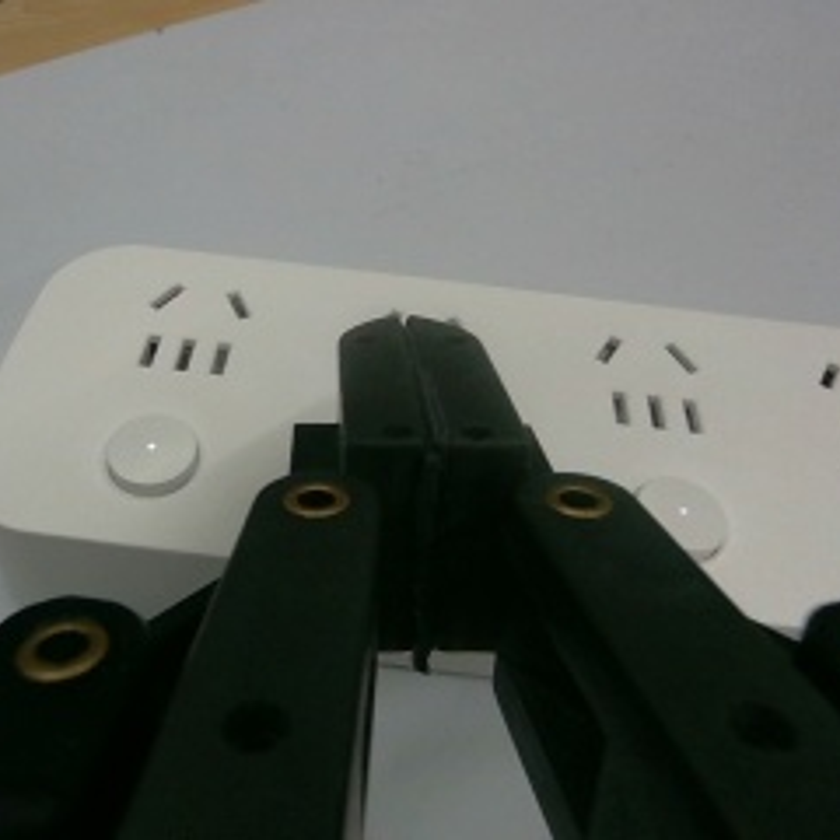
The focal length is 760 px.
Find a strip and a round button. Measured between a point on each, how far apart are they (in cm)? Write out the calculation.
Strip: at (722, 421), depth ~ 13.6 cm
Round button: at (152, 453), depth ~ 12.1 cm
Difference in the image plane ~ 9.8 cm
Depth difference = 13.6 - 12.1 = 1.5 cm
Total distance = sqrt(difference in the image plane**2 + depth difference**2) = sqrt(9.8**2 + 1.5**2) = 9.9 cm
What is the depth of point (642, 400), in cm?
13.8
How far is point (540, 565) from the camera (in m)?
0.073
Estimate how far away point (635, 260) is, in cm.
21.3
